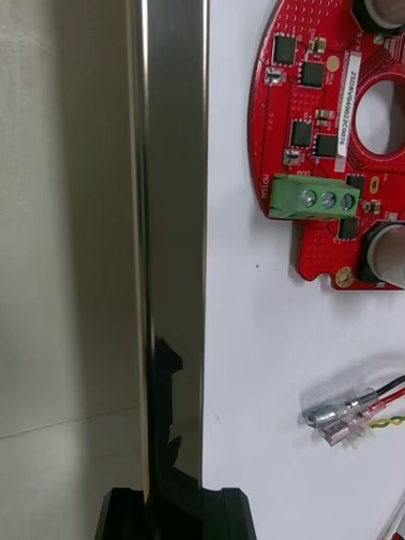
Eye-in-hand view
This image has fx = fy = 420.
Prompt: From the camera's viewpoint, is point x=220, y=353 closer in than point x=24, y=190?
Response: no

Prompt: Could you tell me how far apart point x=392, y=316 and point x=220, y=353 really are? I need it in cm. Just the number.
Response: 6.7

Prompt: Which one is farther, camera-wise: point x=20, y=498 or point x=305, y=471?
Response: point x=305, y=471

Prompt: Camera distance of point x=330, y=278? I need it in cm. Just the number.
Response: 13.6

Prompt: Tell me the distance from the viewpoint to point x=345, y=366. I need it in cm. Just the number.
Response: 15.1

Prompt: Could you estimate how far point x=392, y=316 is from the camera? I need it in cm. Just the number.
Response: 15.5

